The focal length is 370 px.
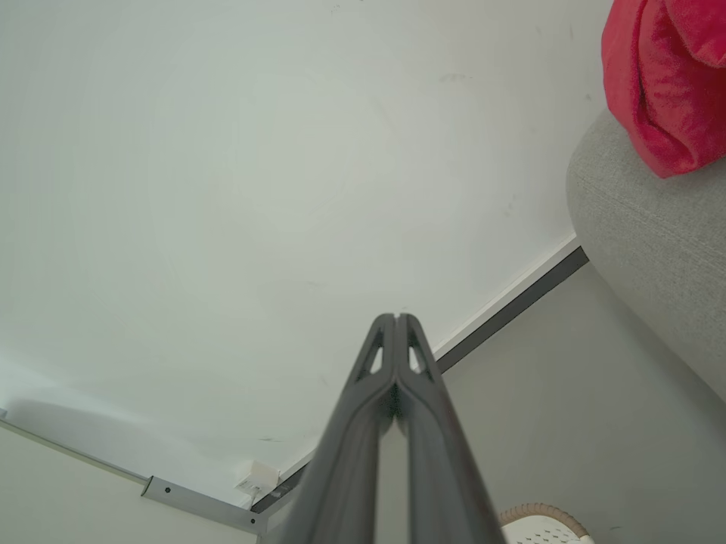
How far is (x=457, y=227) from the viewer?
2.179 feet

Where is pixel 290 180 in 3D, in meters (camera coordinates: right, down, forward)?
(-0.119, -0.149, 0.636)

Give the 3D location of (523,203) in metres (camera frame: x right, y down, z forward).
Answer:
(0.282, -0.122, 0.639)

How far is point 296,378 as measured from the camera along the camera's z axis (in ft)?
2.812

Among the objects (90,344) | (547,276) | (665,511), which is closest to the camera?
(665,511)

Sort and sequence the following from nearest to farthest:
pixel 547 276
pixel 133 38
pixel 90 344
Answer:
1. pixel 133 38
2. pixel 547 276
3. pixel 90 344

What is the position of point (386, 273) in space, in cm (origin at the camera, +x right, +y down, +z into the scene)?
(4.4, 0.2, 71.4)

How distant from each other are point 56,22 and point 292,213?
397 mm

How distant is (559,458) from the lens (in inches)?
19.76

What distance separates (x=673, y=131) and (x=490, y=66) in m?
0.405

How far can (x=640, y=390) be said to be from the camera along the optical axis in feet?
1.533

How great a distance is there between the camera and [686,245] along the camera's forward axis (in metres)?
0.216

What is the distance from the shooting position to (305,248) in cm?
69.6

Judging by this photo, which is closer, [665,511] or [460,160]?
[665,511]

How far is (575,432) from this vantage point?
0.506m

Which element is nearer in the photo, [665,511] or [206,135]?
[665,511]

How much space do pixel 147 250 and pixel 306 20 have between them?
47.0 cm

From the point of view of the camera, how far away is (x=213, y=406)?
2.979ft

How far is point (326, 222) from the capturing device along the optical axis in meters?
0.669

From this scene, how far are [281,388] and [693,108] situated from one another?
0.863 meters

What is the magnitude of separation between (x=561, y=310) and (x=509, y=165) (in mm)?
294

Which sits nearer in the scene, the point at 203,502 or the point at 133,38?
the point at 133,38

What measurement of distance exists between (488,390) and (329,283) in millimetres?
379
